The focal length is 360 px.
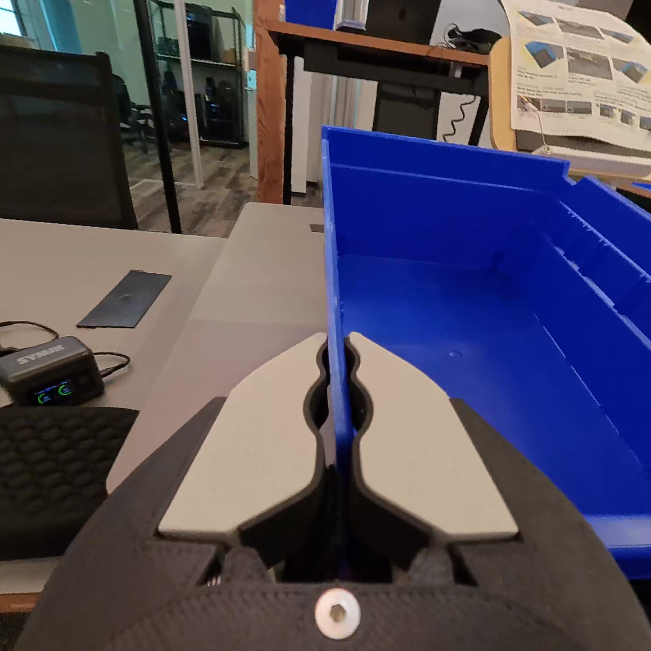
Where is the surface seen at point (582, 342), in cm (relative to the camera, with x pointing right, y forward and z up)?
(18.9, 25.8, -1.5)

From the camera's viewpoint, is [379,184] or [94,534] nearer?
[94,534]

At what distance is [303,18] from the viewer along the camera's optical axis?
5.239 ft

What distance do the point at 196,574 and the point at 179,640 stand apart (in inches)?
0.44

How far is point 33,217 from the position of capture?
1.075m

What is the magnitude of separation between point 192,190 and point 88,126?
3215mm

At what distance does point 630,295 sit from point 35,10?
6.717 metres

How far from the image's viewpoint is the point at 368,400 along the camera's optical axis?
92mm

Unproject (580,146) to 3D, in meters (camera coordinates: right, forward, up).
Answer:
(0.422, 0.622, 0.287)

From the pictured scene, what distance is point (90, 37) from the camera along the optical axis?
16.017 feet

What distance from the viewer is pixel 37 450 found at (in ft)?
0.960

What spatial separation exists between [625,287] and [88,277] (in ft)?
2.405

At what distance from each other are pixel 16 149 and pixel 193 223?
2149mm

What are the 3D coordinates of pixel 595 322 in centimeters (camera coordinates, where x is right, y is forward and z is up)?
(19.1, 25.1, 0.0)

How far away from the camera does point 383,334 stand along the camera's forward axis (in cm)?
26.7

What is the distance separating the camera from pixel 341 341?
5.01 inches

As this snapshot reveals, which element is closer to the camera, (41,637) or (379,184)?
(41,637)

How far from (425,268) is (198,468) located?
1.022 ft

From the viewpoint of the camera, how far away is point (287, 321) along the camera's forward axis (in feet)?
1.384

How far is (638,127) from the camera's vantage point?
2.117 ft
